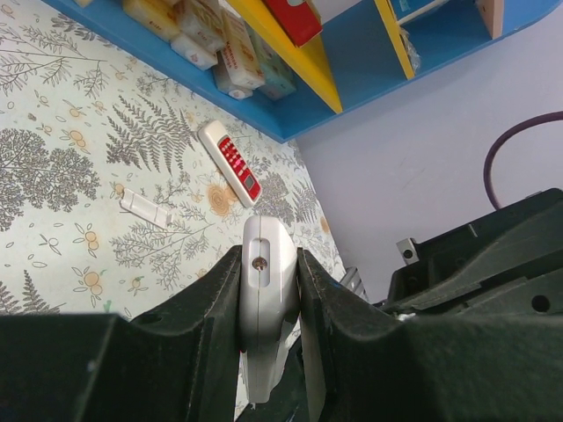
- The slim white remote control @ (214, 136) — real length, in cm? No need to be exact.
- Roughly 13 cm.
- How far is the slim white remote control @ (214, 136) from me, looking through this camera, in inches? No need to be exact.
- Roughly 19 in.
